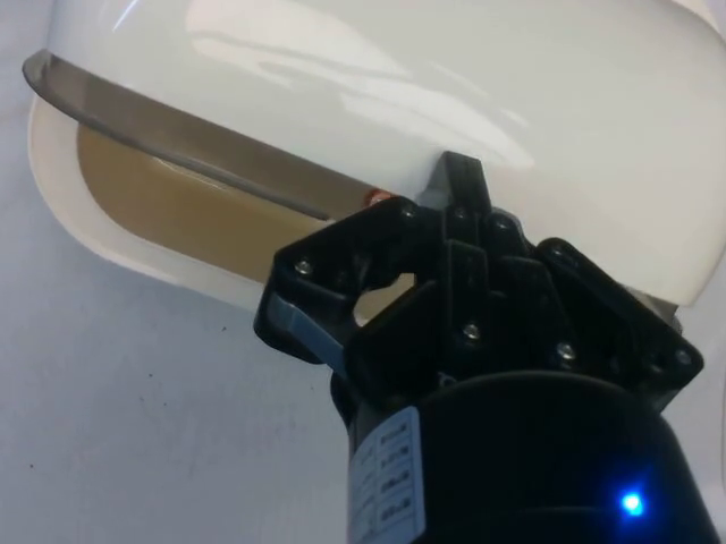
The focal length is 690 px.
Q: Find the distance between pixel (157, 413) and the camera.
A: It's roughly 0.589 m from the lens.
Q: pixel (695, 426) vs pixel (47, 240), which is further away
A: Pixel (695, 426) is the farther one.
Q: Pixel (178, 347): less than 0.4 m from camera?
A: No.
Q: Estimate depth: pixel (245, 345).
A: I'd say 0.572 m.
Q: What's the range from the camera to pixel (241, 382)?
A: Estimated at 0.586 m.
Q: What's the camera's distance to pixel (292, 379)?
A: About 0.589 m.
